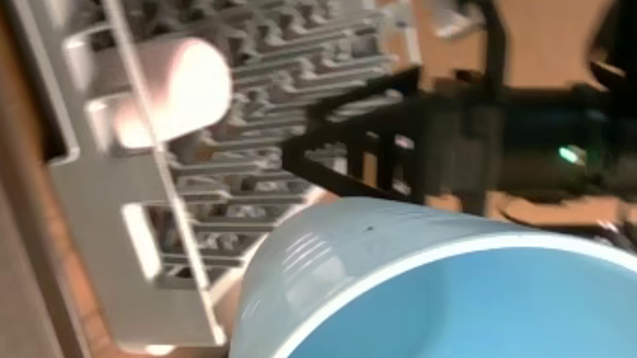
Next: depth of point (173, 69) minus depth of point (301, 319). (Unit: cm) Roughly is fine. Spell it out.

twenty-eight centimetres

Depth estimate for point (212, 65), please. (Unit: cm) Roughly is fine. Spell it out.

thirty-eight centimetres

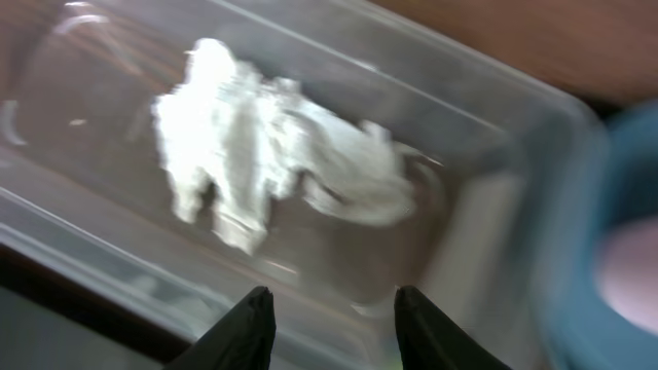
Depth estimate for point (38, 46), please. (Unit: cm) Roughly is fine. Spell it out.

twenty-two centimetres

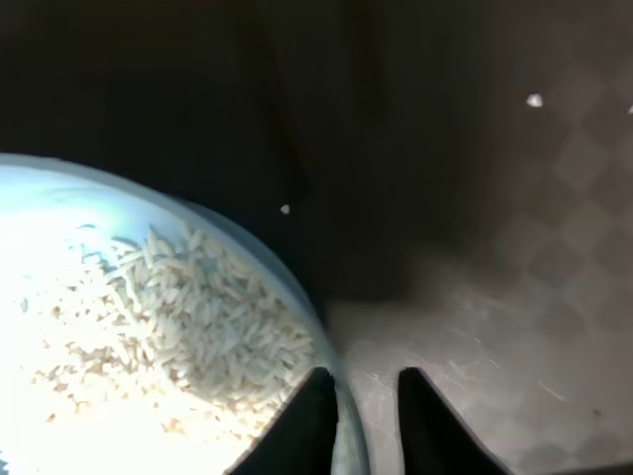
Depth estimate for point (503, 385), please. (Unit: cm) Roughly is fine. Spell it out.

twelve centimetres

